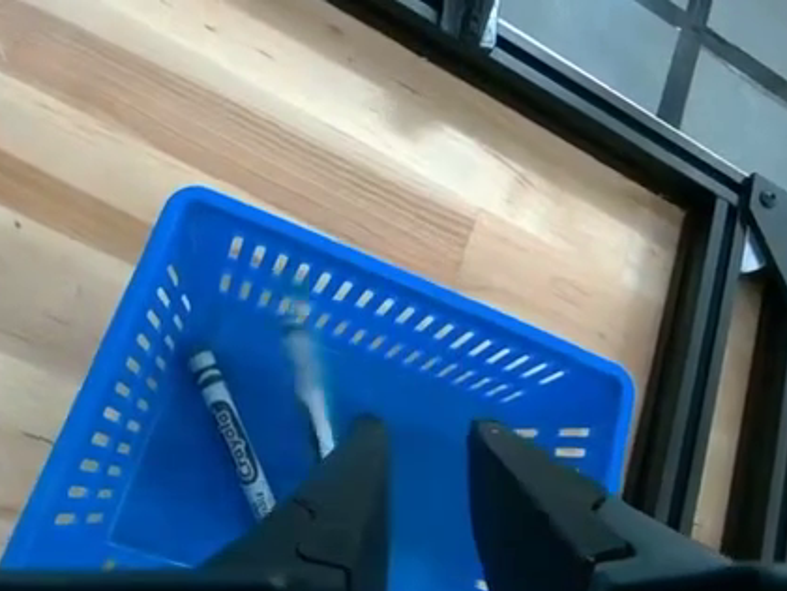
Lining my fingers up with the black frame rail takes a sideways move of 15.5 centimetres right.
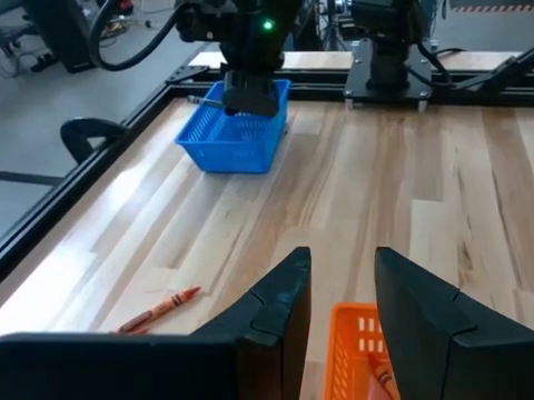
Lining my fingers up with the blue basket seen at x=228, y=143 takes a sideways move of 10.9 centimetres left.
